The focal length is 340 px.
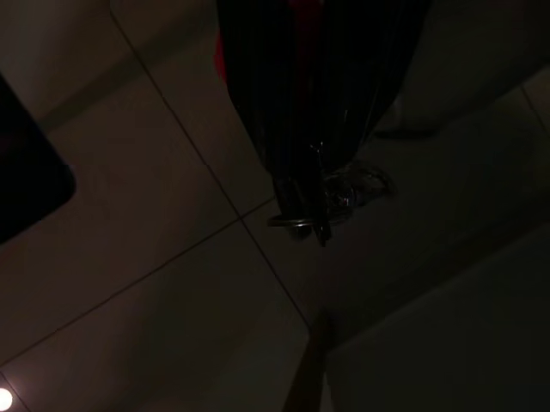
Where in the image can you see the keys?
(331, 202)

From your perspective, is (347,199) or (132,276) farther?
(132,276)

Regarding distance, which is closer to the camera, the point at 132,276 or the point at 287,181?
the point at 287,181

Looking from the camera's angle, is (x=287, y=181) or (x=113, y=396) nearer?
(x=287, y=181)

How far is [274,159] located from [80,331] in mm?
844

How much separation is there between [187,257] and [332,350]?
0.33 metres

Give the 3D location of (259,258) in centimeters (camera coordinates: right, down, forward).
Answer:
(-3.4, 9.4, 68.9)

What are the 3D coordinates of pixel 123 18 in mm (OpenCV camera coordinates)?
(-276, -350, 611)

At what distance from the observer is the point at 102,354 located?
2.494 ft

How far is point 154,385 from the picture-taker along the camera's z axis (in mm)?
775

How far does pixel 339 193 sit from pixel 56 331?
86.8 cm

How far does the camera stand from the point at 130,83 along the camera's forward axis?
24.79 inches

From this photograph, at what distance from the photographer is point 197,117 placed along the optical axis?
0.64 meters

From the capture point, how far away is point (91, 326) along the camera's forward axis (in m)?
0.75

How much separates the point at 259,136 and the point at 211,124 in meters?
0.59

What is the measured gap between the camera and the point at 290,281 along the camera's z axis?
27.61 inches

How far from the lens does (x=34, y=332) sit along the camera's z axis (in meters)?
0.76

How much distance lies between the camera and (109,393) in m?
0.78
